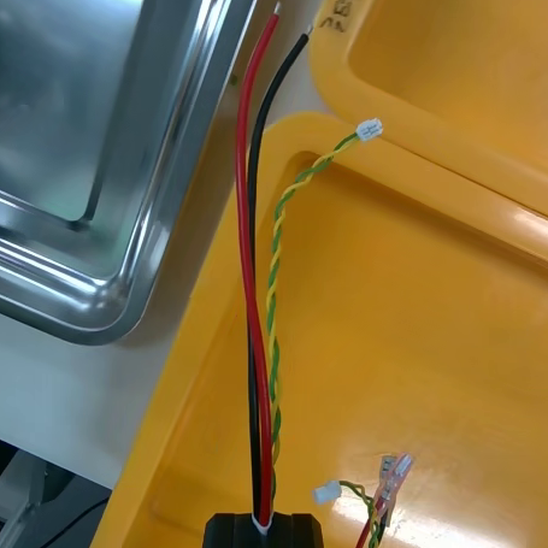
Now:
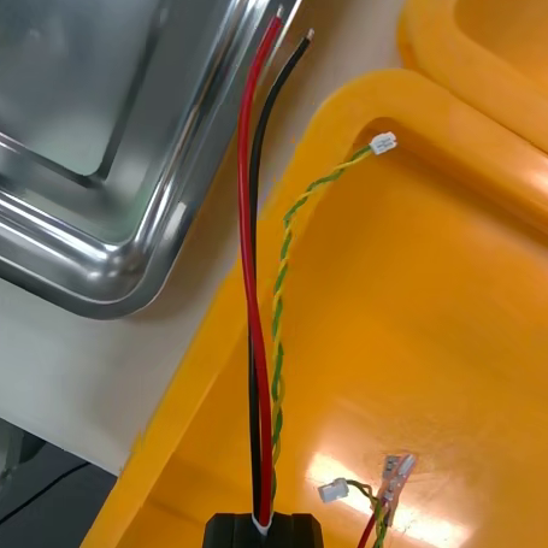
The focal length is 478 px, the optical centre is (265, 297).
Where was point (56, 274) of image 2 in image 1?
[52, 308]
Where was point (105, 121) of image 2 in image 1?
[88, 169]
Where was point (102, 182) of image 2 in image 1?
[89, 223]
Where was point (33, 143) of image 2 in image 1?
[30, 198]
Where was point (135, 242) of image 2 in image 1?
[120, 276]
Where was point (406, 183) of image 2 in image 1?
[352, 204]
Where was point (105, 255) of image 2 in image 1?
[94, 289]
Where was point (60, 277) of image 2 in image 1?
[56, 310]
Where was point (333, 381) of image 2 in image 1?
[309, 389]
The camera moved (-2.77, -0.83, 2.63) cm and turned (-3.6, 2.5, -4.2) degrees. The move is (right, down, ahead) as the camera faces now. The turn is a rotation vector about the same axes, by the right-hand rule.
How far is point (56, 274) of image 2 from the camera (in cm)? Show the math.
Match in image 1: (52, 308)
Lens distortion: small
Corrected for the turn = (52, 308) rotated by (3.6, -2.5, 4.2) degrees = (27, 261)
Parallax in x = 27 - 56 = -29 px
Pixels from centre = 27 - 265 = -238 px
Depth = (focal length · move right - pixels from centre · move ahead) / parallax = (478 · (-2.77) - (-238) · 2.63) / (-29) = (-1324.06 - (-625.94)) / (-29) = -698.12 / (-29) = 24.1 cm
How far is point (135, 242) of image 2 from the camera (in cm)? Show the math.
Match in image 1: (120, 276)
Lens distortion: small
Corrected for the turn = (120, 276) rotated by (3.6, -2.5, 4.2) degrees = (99, 234)
Parallax in x = 99 - 135 = -36 px
Pixels from centre = 99 - 265 = -166 px
Depth = (focal length · move right - pixels from centre · move ahead) / parallax = (478 · (-2.77) - (-166) · 2.63) / (-36) = (-1324.06 - (-436.58)) / (-36) = -887.48 / (-36) = 24.7 cm
